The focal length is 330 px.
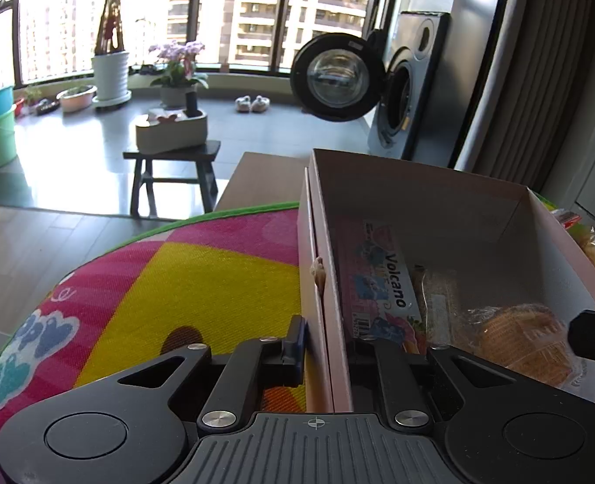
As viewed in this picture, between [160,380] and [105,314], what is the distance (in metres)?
0.126

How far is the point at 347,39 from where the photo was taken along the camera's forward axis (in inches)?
56.53

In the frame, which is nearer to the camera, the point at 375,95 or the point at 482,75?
the point at 482,75

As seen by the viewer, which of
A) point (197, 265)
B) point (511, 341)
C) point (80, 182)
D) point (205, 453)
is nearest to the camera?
point (205, 453)

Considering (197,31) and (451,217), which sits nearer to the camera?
(451,217)

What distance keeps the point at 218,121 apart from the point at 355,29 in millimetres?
1286

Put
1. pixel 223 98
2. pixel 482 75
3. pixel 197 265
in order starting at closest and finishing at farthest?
pixel 197 265 → pixel 482 75 → pixel 223 98

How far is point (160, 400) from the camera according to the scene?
6.4 centimetres

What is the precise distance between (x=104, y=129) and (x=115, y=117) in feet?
0.689

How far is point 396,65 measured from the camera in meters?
1.418

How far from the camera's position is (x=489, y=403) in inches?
2.26

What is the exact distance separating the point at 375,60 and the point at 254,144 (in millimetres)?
792

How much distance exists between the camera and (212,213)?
268 millimetres

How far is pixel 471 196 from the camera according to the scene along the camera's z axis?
236 mm

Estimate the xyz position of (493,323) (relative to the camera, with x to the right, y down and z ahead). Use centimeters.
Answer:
(11.2, 4.7, 16.0)

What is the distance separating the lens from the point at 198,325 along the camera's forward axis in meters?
0.174

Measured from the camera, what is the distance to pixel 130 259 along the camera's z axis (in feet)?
0.715

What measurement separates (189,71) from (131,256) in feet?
7.262

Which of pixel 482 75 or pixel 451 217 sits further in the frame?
pixel 482 75

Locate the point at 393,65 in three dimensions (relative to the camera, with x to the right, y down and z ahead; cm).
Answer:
(48.4, -91.1, 145.4)

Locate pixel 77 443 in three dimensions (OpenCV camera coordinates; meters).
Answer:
(-0.045, 0.040, 0.045)

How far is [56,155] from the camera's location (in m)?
1.387

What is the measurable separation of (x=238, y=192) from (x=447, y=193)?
18.8 cm
